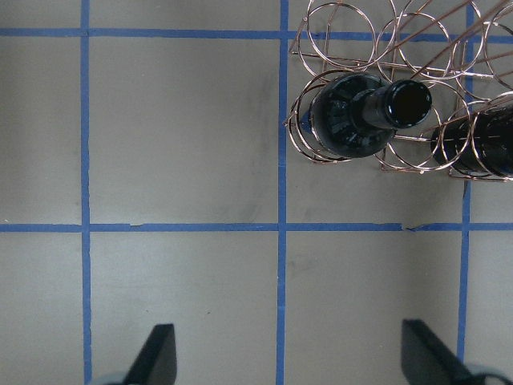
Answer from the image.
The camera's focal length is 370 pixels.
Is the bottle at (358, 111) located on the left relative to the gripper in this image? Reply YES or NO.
NO
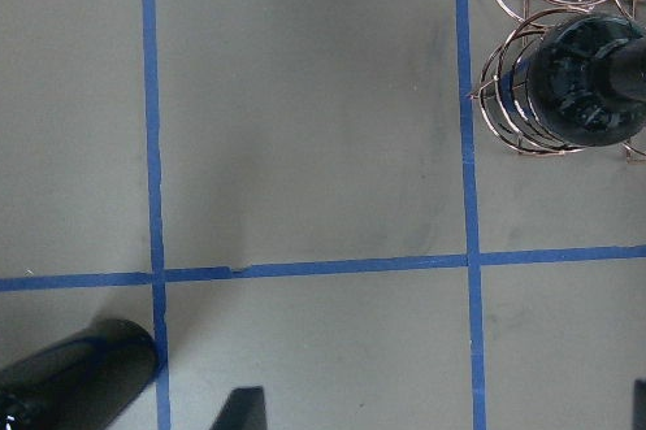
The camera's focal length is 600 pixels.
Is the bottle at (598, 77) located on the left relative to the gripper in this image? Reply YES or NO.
NO
